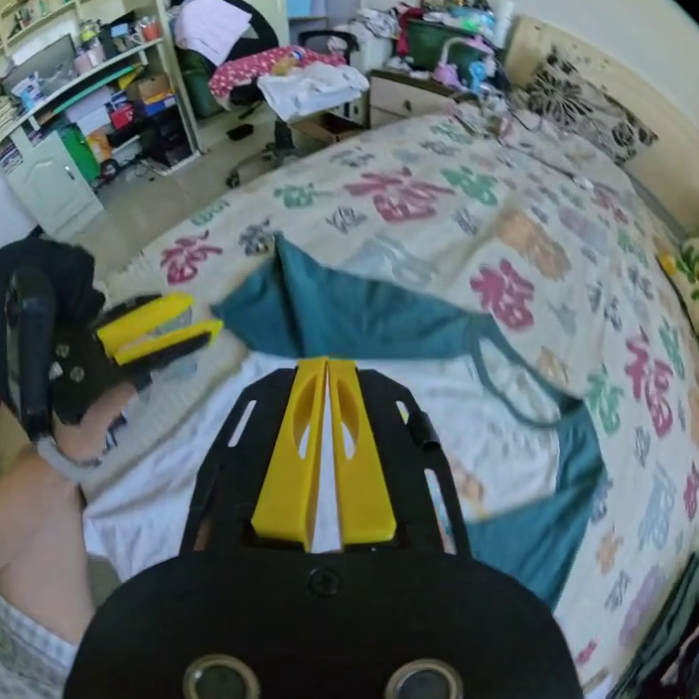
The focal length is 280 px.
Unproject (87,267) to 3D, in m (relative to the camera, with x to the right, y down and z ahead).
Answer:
(-0.341, -0.116, 0.258)

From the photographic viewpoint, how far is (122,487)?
305 millimetres

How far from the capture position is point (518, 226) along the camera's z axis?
62.9 centimetres

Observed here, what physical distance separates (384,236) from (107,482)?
27.17 inches

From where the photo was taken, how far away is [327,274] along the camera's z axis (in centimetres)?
50.4

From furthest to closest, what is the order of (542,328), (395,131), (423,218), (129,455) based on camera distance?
1. (395,131)
2. (423,218)
3. (542,328)
4. (129,455)

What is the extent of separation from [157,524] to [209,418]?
186 mm

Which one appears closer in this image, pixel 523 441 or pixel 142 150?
pixel 523 441

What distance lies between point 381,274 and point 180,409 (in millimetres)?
422

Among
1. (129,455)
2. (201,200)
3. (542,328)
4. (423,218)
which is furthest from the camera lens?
(201,200)

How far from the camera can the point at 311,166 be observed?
723 millimetres

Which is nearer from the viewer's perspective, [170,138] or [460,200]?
[460,200]

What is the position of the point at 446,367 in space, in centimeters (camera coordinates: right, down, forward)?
(15.6, 2.8, 43.5)

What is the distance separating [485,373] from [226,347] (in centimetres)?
43.0

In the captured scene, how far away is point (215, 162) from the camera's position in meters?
1.726

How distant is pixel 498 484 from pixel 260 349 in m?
0.425

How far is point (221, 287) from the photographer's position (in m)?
0.487

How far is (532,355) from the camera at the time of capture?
0.456 metres

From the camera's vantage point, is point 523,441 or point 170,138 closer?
point 523,441

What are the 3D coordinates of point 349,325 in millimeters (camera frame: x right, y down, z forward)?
(1, -41, 460)

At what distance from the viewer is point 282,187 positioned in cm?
64.5

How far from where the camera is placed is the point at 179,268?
506 millimetres

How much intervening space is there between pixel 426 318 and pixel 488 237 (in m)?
0.308
